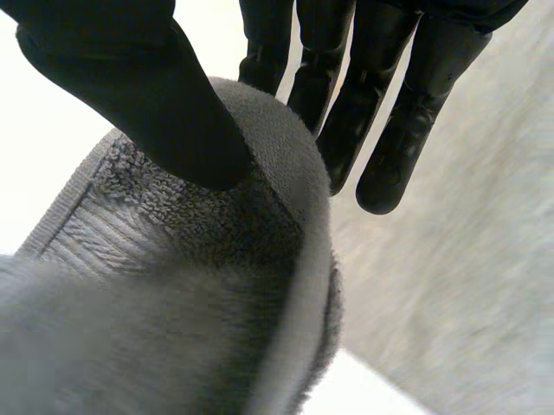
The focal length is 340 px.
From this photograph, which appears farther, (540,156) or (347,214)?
(347,214)

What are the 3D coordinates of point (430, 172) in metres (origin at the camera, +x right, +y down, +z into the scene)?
(0.264, -0.054, 0.572)

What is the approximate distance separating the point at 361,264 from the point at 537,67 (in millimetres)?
409

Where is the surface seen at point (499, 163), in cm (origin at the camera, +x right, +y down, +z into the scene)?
(34.6, -6.3, 51.7)

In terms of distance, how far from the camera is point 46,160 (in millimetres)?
690

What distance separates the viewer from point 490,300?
0.496 m

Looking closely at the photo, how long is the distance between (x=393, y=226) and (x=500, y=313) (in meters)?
0.199

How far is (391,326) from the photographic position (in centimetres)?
56.5

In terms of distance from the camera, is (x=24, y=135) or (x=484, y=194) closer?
(x=484, y=194)

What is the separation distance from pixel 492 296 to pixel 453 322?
0.068 meters

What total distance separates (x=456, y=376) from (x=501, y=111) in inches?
16.16

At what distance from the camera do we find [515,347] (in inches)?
18.53

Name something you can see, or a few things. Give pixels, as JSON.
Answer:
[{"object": "grey towel", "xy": [172, 285]}]

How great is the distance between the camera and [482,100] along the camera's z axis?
544 millimetres

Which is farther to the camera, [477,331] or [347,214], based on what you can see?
[347,214]

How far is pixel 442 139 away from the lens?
569mm

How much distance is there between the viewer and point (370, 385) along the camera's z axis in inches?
21.91

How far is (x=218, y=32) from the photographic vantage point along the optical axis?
82.5 cm
